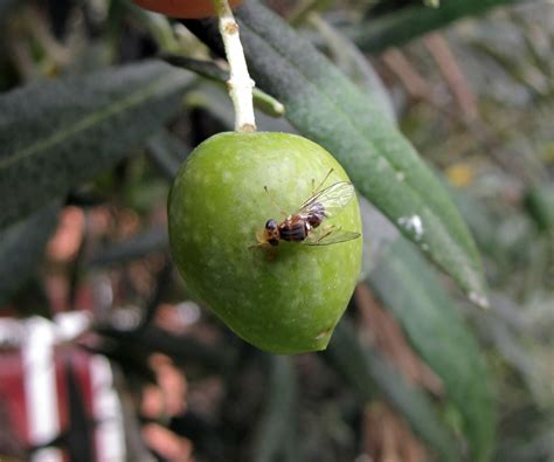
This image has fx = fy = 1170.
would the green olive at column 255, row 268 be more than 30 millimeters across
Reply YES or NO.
NO

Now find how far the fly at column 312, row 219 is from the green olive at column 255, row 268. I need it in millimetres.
~6 millimeters

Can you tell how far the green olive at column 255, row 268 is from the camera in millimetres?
About 96 millimeters.

